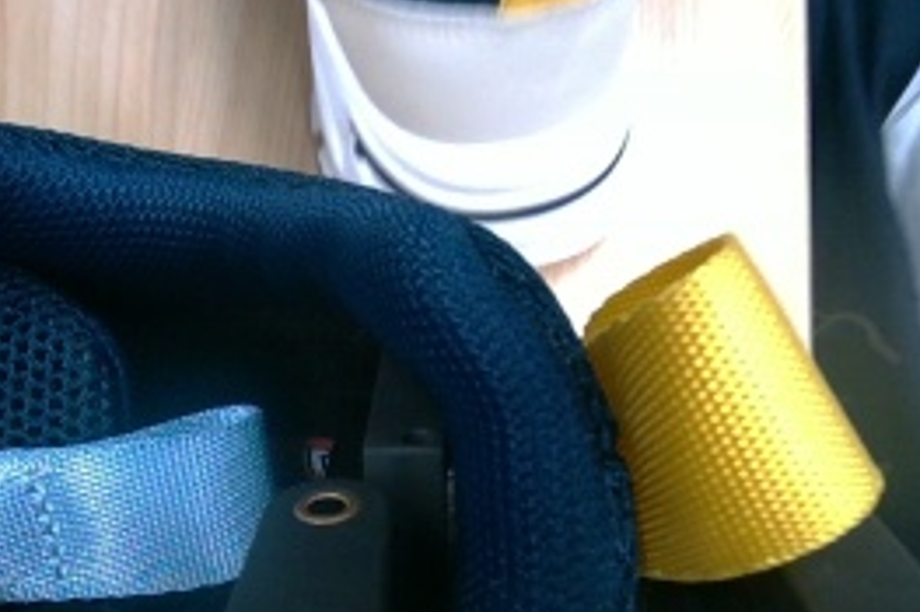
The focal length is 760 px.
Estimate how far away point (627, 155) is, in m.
0.19
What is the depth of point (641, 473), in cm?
7.9
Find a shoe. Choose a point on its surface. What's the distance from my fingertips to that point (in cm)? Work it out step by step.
Where the fingertips would meet: pixel (537, 453), depth ≈ 11.2 cm
Shoe: pixel (470, 89), depth ≈ 15.8 cm
Forward = object depth - fingertip depth = 15.8 - 11.2 = 4.6 cm
Right of the fingertips ≈ -1.0 cm
Down from the fingertips ≈ -7.3 cm
Total distance = √(forward² + right² + down²) = √(4.6² + (-1.0)² + (-7.3)²) = 8.7 cm
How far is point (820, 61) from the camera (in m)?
0.28
